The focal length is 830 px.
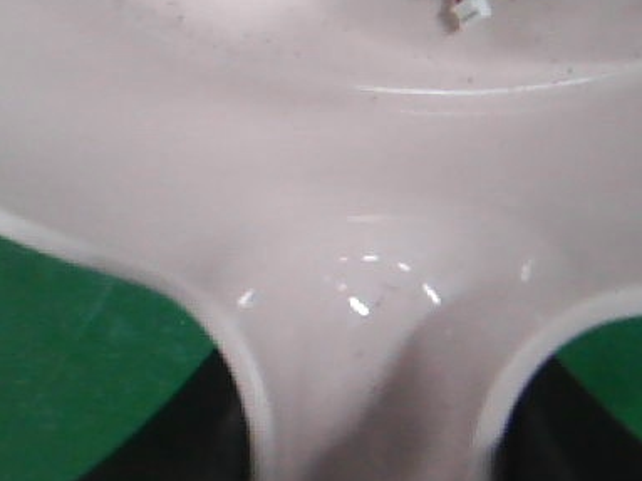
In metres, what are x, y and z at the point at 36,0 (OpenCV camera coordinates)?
(-0.049, -0.041, 0.143)

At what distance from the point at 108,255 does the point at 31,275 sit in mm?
115

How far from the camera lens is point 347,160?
13.4 centimetres

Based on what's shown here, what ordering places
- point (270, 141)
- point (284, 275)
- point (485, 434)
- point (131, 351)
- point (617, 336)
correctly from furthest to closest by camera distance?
point (131, 351) > point (617, 336) > point (270, 141) > point (284, 275) > point (485, 434)

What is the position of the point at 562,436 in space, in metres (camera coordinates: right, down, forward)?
(0.023, 0.018, 0.079)

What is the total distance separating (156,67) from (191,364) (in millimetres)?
92

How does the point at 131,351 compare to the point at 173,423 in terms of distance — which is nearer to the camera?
the point at 173,423

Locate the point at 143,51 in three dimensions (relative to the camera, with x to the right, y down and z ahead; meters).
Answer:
(-0.031, -0.033, 0.147)

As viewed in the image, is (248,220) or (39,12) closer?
(248,220)

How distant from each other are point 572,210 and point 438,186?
2.1 centimetres

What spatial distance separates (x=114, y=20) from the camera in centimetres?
14.8

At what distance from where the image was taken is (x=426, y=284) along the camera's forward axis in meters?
0.108

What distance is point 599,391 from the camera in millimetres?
195

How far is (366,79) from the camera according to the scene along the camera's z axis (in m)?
0.149

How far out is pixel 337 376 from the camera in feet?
0.322

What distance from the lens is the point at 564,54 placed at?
14.3 cm

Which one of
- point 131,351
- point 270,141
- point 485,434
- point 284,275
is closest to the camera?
point 485,434

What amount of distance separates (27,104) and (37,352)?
112 millimetres

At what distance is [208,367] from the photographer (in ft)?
0.324

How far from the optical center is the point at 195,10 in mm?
152

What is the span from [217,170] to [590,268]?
0.189ft

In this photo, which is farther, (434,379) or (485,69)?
(485,69)

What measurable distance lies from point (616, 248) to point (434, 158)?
0.111ft
